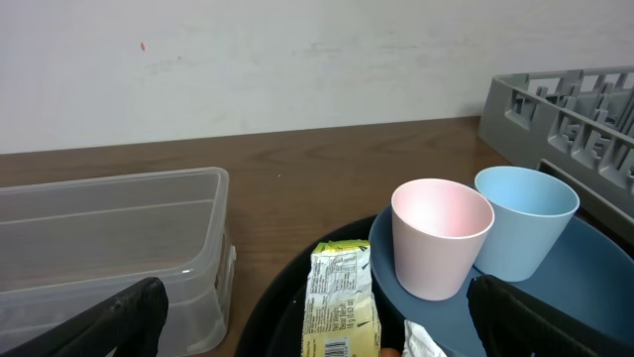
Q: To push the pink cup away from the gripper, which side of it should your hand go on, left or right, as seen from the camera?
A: left
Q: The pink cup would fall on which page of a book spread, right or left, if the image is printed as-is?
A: right
